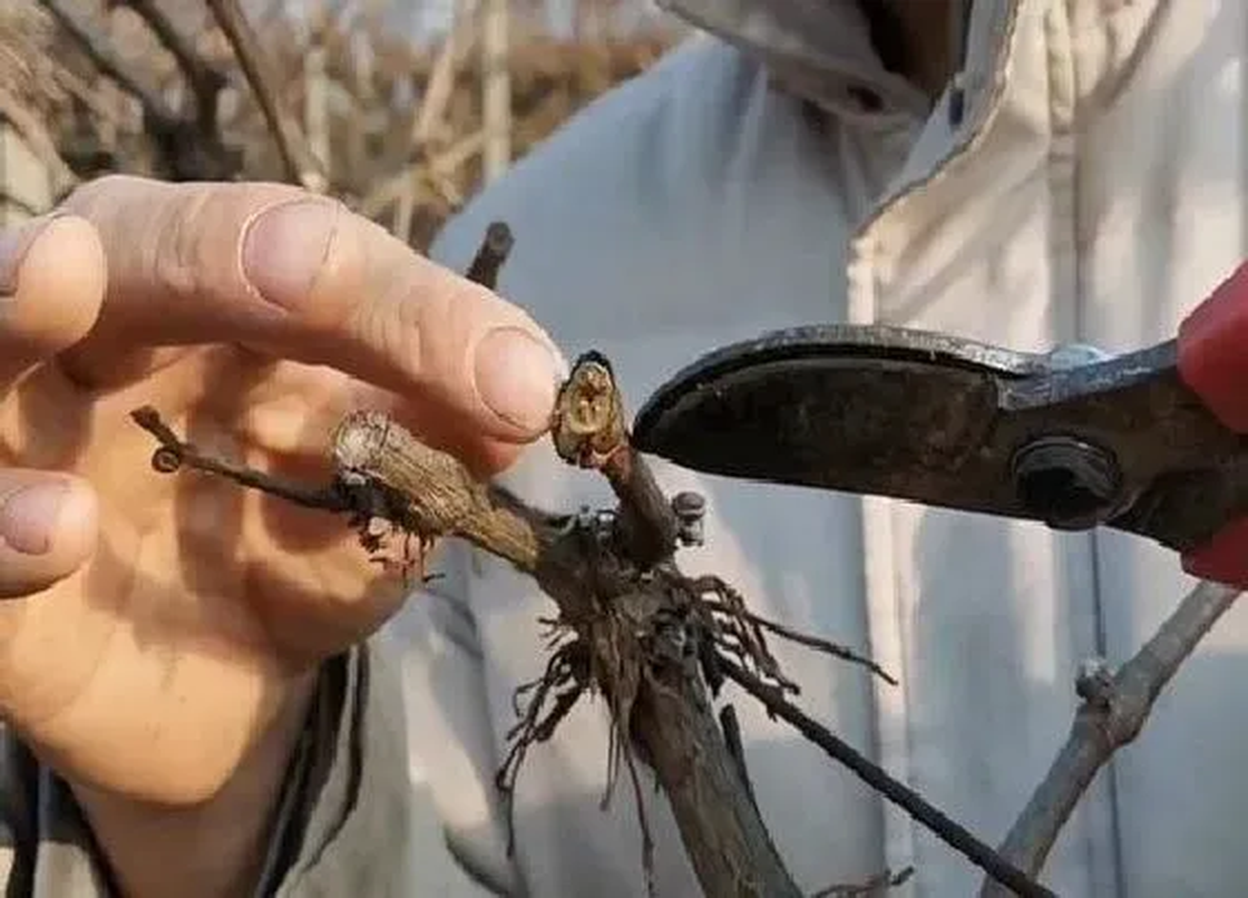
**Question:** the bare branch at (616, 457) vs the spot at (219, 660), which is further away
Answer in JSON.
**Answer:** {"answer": "spot at (219, 660)"}

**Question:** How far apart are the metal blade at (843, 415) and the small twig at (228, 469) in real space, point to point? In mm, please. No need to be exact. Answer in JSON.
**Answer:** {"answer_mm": 84}

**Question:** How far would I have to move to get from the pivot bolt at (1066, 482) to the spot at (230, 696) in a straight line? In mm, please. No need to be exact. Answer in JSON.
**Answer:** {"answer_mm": 145}

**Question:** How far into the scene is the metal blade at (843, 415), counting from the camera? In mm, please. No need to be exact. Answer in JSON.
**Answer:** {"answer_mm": 500}

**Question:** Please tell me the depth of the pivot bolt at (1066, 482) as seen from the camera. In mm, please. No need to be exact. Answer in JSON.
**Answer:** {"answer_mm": 493}

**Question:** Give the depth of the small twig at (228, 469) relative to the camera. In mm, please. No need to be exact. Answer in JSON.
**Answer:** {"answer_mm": 514}

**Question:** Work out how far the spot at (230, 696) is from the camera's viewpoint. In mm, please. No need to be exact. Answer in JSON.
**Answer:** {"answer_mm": 572}

